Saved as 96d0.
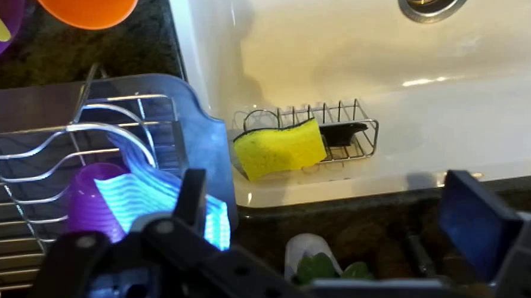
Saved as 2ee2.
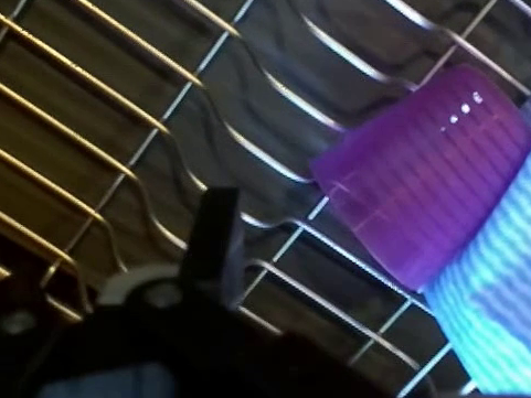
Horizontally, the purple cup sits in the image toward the right.
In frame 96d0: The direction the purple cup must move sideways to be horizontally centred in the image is right.
